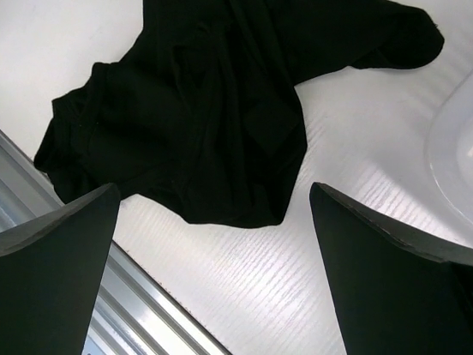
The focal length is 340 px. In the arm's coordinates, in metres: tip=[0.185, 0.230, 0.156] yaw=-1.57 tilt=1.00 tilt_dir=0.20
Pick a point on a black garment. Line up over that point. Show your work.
Black garment: pixel (191, 123)
Spot straight below the gripper: (258, 188)
Offset right in the picture ≈ -0.045 m
Offset up in the picture ≈ 0.048 m
Picture right, in the arm's axes = (cos(yaw), sin(yaw)) = (cos(-1.57), sin(-1.57)) = (0.001, -1.000)
Picture up, in the arm's axes = (-sin(yaw), cos(yaw)) = (1.000, 0.001)
Move = offset right × picture right + offset up × picture up = -0.045 × (0.001, -1.000) + 0.048 × (1.000, 0.001) = (0.048, 0.045) m
Goal = tip + move = (0.185, 0.230) + (0.048, 0.045) = (0.233, 0.275) m
Distance to move = √(0.048² + 0.045²) = 0.066 m
Lined up to begin with (within 0.02 m)? 0.066 ≥ 0.02, so no
